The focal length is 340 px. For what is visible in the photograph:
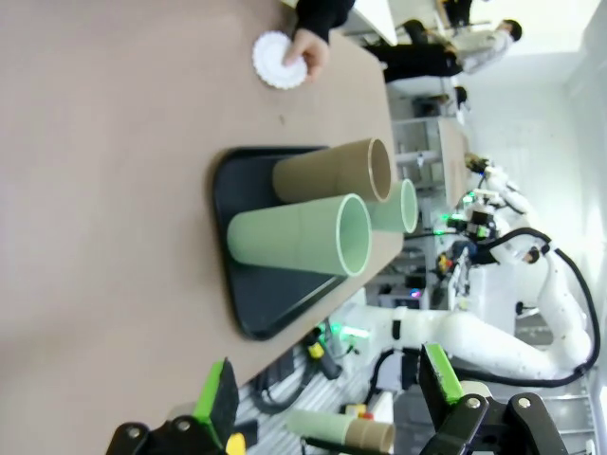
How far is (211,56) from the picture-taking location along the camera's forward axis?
40.5cm

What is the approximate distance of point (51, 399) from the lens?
8.85 inches

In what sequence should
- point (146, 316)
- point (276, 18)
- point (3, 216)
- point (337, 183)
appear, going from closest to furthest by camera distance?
point (3, 216) → point (146, 316) → point (337, 183) → point (276, 18)

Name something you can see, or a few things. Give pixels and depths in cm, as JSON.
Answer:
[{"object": "person", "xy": [310, 53], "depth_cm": 54.5}]

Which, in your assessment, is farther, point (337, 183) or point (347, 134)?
point (347, 134)

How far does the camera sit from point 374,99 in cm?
88.8

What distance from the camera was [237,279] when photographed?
437mm

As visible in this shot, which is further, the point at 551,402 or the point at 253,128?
the point at 551,402

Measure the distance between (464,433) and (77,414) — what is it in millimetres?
328

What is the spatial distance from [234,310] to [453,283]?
222.5 centimetres

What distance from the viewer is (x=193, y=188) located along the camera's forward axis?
0.385 meters

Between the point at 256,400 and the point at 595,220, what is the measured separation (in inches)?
178.30

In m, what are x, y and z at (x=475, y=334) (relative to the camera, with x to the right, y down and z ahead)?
(0.426, 0.250, 0.765)

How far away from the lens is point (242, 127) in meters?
0.455

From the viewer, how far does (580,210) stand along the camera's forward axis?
3.559 metres

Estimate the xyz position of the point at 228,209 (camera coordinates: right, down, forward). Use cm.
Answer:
(-9.5, -2.9, 42.8)

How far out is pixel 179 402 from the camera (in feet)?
1.145

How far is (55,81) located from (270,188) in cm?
32.7
